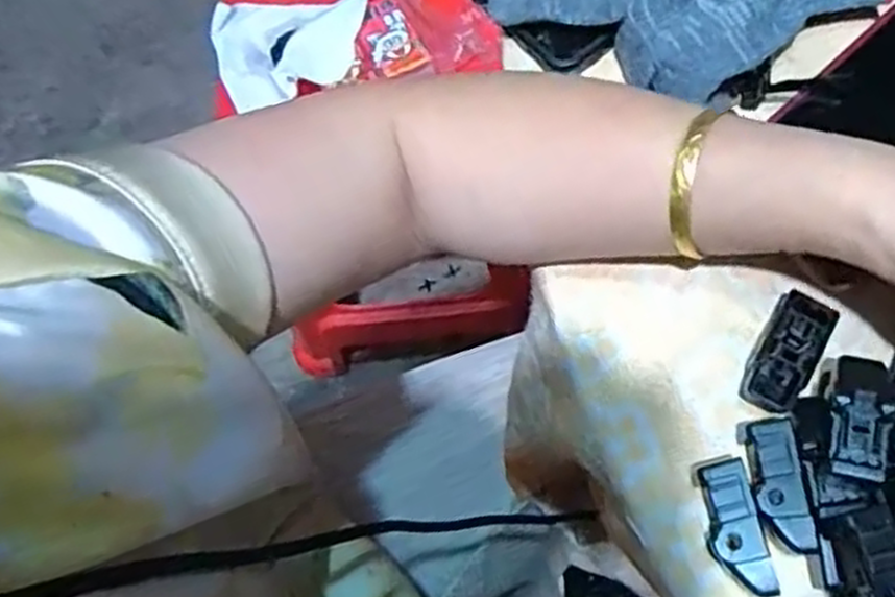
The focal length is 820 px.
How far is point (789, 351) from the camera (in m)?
0.324
